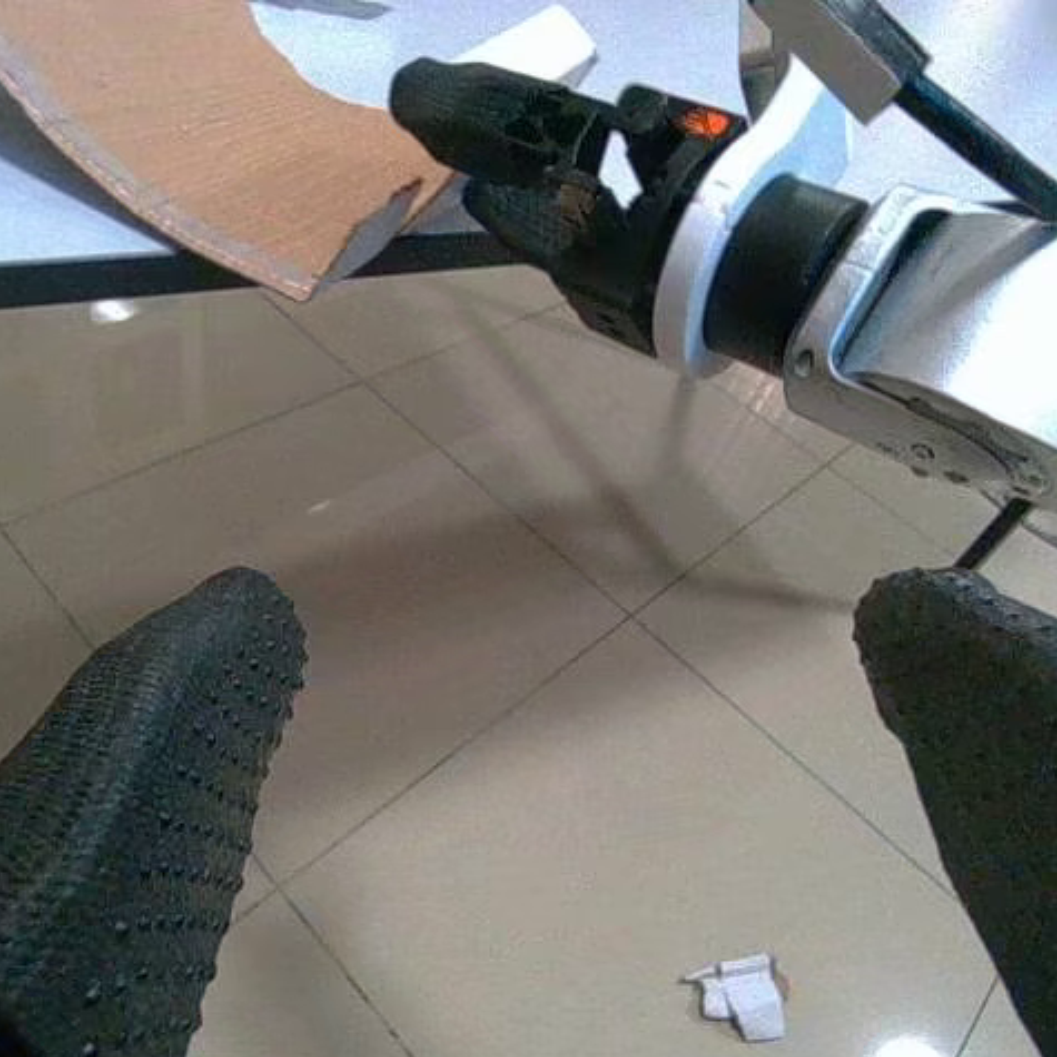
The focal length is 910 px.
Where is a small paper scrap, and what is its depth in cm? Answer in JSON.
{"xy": [739, 995], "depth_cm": 79.5}
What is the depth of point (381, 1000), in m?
0.753
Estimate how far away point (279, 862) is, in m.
0.800
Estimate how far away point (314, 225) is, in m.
0.286
